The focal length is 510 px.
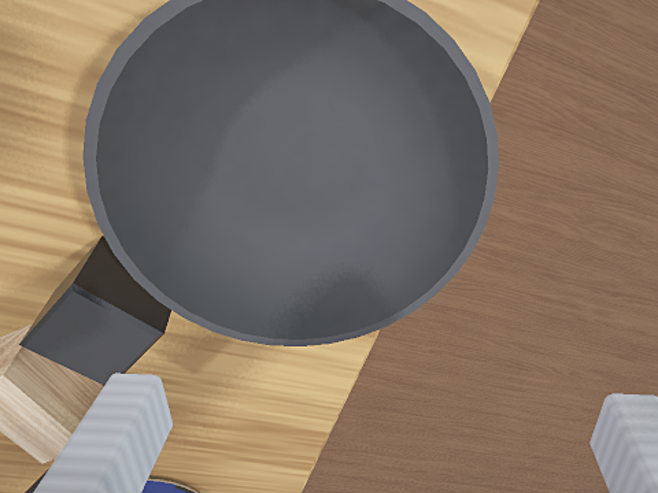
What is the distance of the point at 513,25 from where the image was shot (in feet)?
0.495

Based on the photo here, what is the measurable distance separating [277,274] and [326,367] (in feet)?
0.203

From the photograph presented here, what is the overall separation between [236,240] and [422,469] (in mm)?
1325

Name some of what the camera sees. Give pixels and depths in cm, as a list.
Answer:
- bowl (291, 163): 16.5 cm
- block (98, 318): 15.9 cm

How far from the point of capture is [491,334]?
1.096 m

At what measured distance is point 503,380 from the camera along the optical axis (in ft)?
3.853

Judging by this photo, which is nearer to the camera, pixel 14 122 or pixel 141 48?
pixel 141 48

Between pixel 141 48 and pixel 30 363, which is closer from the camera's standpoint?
pixel 141 48

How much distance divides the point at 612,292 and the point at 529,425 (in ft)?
1.403

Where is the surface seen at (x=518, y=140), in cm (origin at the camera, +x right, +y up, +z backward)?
(33.0, 18.5, -86.3)

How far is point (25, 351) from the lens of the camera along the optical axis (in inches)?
7.24

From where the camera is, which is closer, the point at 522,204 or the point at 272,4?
the point at 272,4

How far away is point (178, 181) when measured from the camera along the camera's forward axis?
6.30 inches

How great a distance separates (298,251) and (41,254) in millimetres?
87

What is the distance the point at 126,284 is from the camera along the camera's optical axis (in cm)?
17.0

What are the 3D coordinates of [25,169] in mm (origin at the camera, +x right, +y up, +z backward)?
(-94, 24, -166)

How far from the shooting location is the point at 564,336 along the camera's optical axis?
111.5 centimetres

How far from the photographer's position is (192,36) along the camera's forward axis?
0.131 meters
